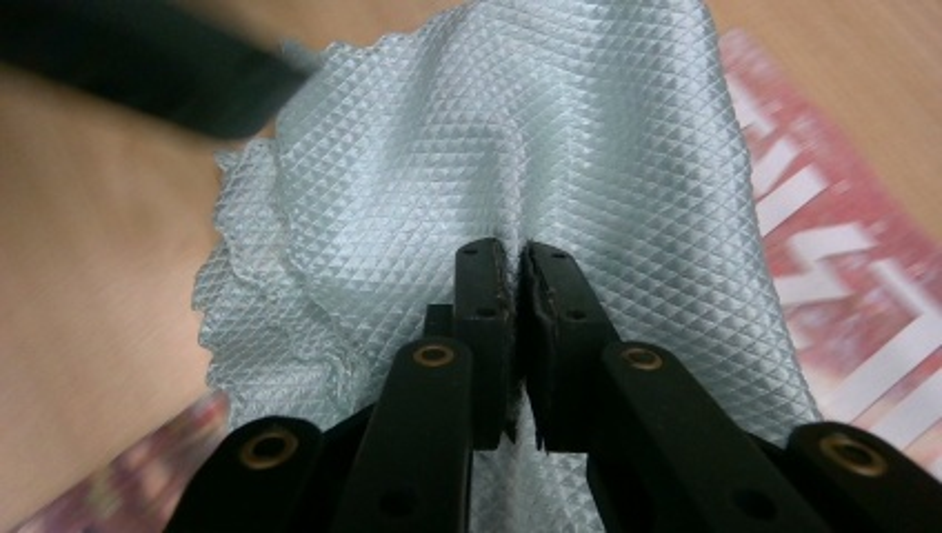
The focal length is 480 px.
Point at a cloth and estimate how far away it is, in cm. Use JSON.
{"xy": [489, 143], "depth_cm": 10.1}
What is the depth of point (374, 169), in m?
0.105
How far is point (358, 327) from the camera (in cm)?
9.8
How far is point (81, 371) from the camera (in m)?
0.112
